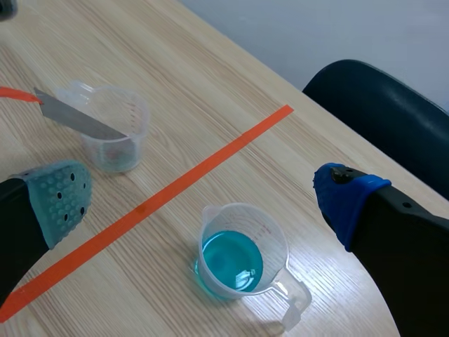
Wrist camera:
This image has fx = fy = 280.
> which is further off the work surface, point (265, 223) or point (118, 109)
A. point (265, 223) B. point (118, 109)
A. point (265, 223)
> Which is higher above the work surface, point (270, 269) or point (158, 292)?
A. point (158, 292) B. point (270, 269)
B. point (270, 269)
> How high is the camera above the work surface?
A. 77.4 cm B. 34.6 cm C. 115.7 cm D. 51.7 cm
B. 34.6 cm
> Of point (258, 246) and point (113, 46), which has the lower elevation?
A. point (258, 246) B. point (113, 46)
B. point (113, 46)
